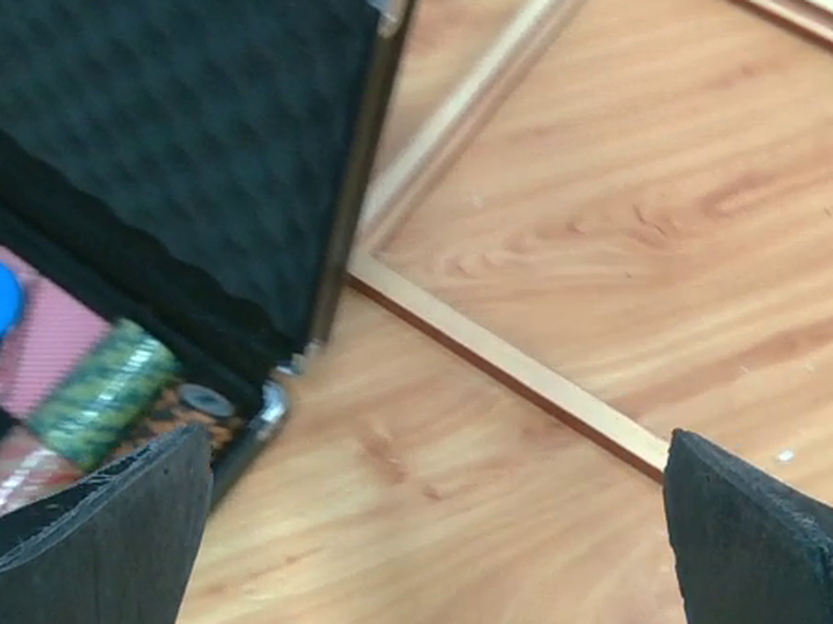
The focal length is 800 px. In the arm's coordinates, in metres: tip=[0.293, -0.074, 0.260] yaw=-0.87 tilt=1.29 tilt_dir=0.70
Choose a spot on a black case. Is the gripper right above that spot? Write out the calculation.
Black case: at (142, 50)
Going straight down, the gripper lands at: (431, 592)
Error right in the image ≈ -0.124 m
Error up in the image ≈ 0.200 m
Image right, in the arm's axes = (cos(yaw), sin(yaw)) = (cos(-0.87), sin(-0.87)) = (0.645, -0.764)
Image up, in the arm's axes = (-sin(yaw), cos(yaw)) = (0.764, 0.645)
Move = error right × image right + error up × image up = -0.124 × (0.645, -0.764) + 0.200 × (0.764, 0.645) = (0.073, 0.224) m
Target = tip + move = (0.293, -0.074) + (0.073, 0.224) = (0.366, 0.150) m
Length of the move = √(0.073² + 0.224²) = 0.236 m
Lined up (within 0.02 m)? 0.236 ≥ 0.02, so no
